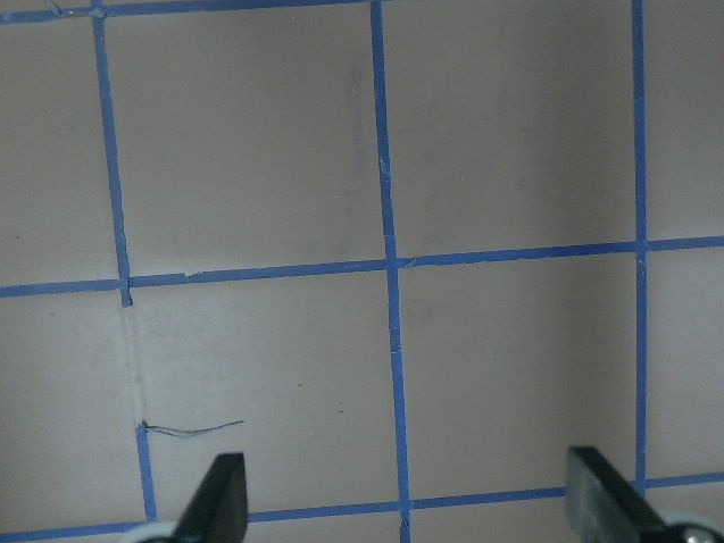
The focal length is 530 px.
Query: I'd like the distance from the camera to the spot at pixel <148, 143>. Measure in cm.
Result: 47
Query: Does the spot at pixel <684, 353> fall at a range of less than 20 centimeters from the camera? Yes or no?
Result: no
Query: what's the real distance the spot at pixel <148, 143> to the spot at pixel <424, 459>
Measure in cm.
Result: 40
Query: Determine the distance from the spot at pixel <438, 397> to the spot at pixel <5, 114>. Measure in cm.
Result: 47
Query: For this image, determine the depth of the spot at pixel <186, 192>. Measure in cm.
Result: 48
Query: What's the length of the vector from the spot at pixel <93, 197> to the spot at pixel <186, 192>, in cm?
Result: 8
